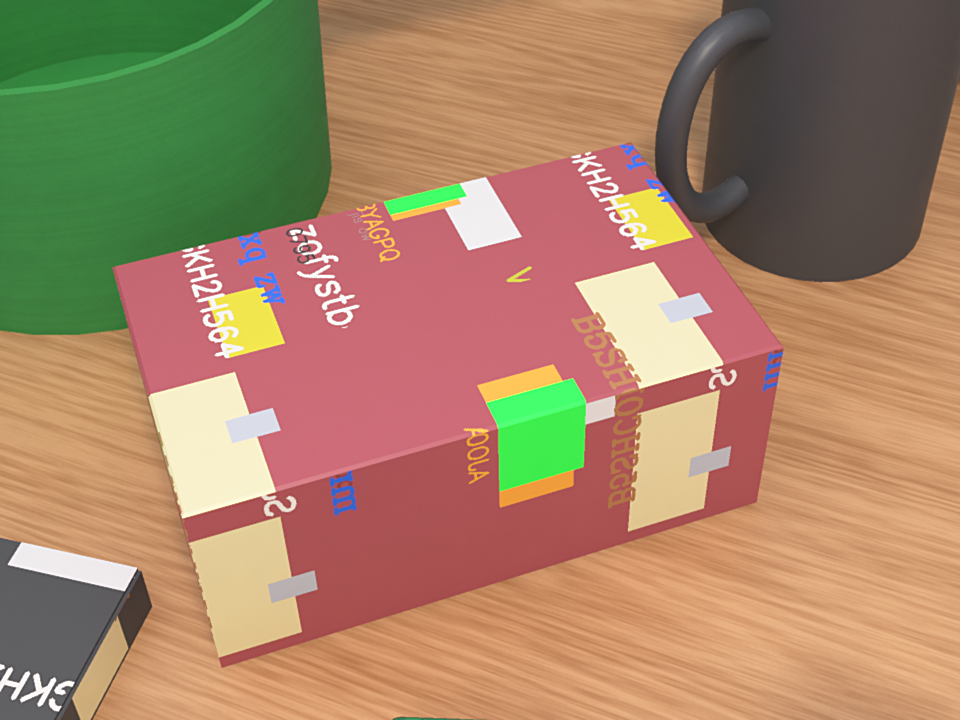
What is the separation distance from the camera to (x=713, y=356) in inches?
14.52

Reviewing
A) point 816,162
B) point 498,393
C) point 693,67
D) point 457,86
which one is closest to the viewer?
point 498,393

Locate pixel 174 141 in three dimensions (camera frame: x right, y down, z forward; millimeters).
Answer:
(-92, -65, 433)

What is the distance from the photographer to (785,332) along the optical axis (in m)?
0.466

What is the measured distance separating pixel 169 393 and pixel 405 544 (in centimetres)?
7.1

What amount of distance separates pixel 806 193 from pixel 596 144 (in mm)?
105

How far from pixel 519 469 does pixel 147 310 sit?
109mm

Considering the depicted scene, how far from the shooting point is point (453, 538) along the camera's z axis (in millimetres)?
377

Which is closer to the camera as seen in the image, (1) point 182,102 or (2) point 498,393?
(2) point 498,393

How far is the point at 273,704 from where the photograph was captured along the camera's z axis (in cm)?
37.2

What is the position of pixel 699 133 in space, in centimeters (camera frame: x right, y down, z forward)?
(8.3, -8.5, 54.4)

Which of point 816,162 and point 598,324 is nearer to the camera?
point 598,324

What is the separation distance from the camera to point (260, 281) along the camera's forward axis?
0.393 metres

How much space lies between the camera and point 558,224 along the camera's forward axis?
408 mm

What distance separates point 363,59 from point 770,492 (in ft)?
0.870

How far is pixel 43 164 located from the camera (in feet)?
1.387

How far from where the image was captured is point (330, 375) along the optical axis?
36.7cm
